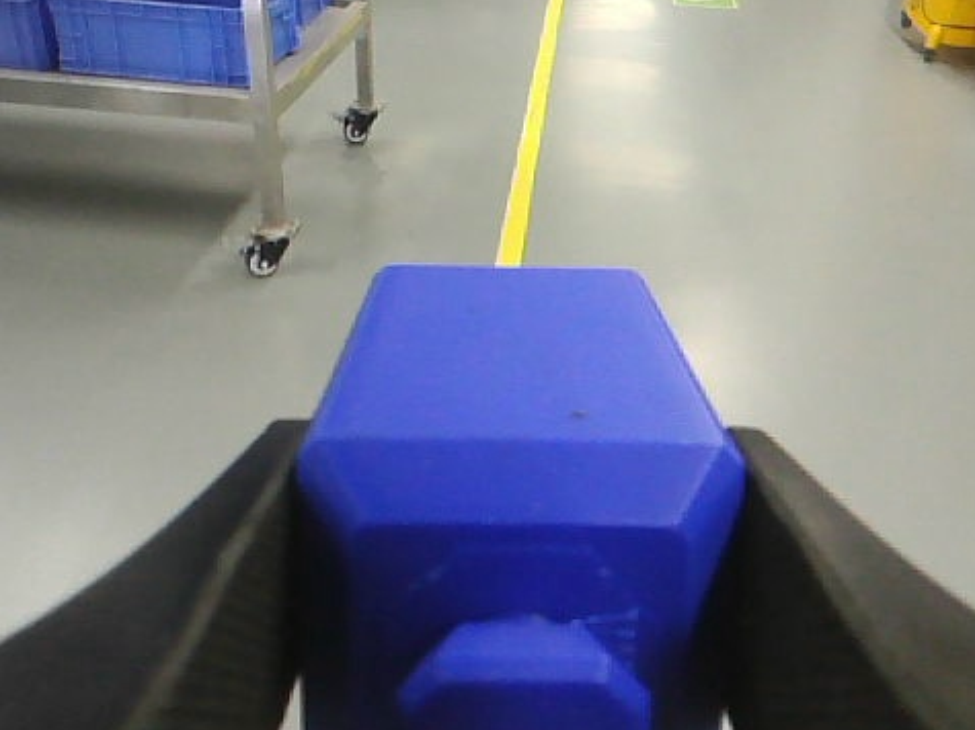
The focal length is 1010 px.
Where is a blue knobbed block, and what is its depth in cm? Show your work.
Position in the image: (520, 462)
Edge pixels: (308, 518), (733, 518)
Apparent size = 733 − 308 = 425 px
Real size ≈ 4.2 cm
Depth = focal length × real size / apparent size = 1010 × 4.2 / 425 = 10.0 cm
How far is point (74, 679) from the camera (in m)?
0.066
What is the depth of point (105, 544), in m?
1.434
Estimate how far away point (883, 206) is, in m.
2.523
